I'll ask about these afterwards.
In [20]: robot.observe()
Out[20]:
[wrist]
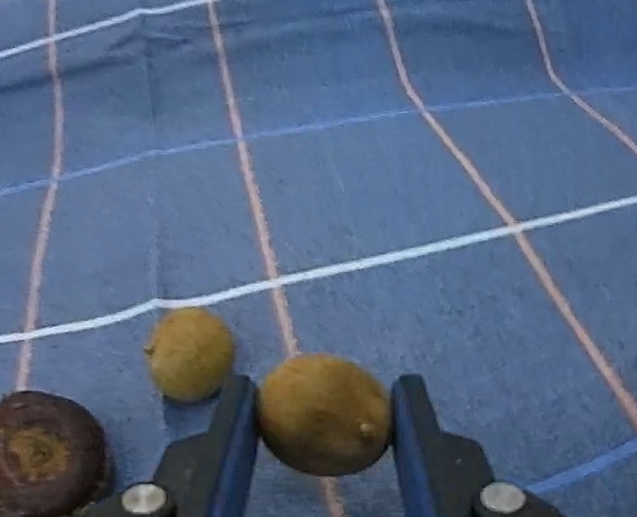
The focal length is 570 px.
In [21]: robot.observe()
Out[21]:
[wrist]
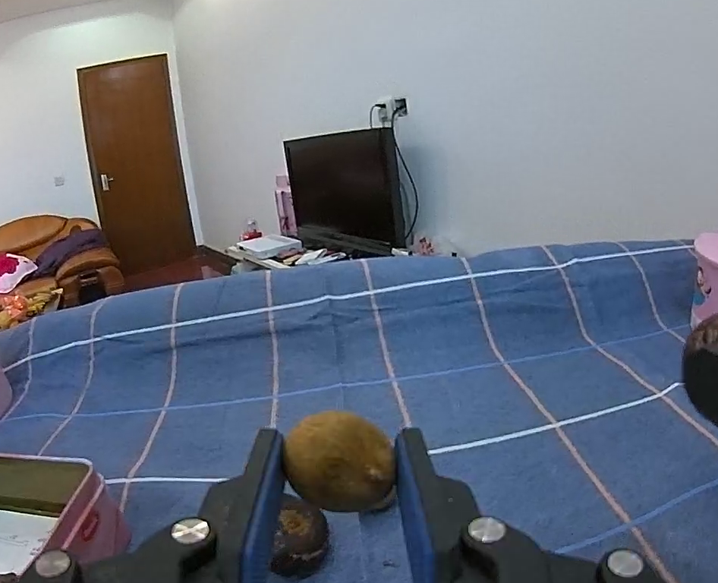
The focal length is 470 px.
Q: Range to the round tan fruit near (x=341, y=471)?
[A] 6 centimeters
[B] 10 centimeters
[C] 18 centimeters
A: B
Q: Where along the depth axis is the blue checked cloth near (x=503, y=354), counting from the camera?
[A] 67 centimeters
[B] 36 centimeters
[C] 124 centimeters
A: B
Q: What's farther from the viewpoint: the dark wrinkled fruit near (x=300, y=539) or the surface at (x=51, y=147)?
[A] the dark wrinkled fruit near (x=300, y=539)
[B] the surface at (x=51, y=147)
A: B
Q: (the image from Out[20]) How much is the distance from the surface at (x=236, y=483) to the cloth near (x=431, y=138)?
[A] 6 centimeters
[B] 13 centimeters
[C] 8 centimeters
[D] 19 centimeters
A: D
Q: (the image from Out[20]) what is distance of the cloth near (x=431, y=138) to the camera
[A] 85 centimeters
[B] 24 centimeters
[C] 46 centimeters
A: B
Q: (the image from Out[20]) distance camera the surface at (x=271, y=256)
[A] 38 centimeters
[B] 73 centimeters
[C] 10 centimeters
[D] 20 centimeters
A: D
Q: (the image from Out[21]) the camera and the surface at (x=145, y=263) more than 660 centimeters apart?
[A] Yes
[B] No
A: B
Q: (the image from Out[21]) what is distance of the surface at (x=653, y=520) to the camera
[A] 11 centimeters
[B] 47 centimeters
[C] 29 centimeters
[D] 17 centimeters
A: D
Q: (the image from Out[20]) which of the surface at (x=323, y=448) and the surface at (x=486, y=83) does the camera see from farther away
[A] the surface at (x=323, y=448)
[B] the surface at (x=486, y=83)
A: B
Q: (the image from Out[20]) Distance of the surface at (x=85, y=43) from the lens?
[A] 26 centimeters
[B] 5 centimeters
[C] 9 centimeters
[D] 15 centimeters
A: A
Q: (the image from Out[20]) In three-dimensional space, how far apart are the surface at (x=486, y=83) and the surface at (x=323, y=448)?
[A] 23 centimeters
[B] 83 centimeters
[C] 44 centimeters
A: A
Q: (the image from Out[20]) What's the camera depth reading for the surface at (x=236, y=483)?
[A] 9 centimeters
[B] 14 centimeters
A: A
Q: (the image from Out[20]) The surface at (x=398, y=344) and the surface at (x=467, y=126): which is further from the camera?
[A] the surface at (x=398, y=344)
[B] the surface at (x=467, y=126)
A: B
